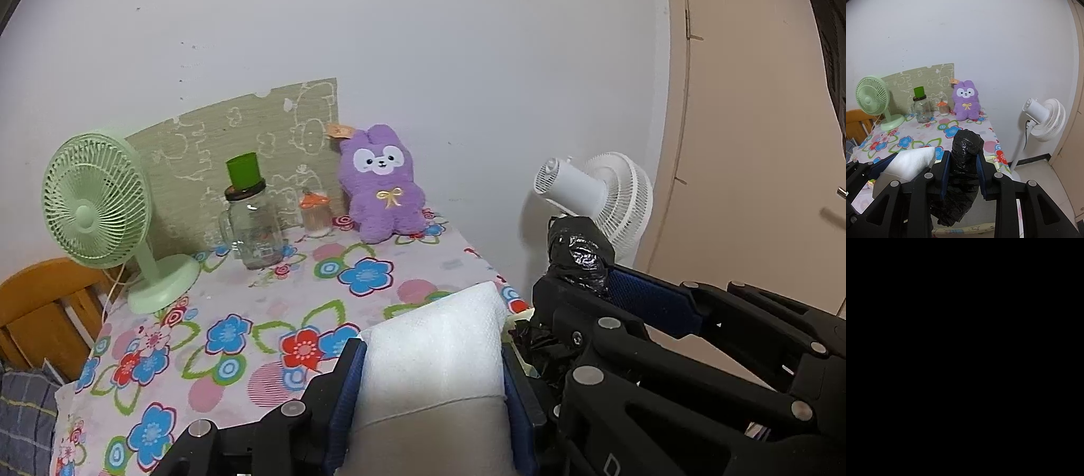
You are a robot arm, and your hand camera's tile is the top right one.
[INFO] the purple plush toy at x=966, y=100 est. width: 12.8 cm
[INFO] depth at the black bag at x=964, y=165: 10.5 cm
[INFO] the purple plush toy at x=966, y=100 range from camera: 54.2 cm
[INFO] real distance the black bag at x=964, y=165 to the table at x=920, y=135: 42.1 cm
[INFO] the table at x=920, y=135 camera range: 47.9 cm
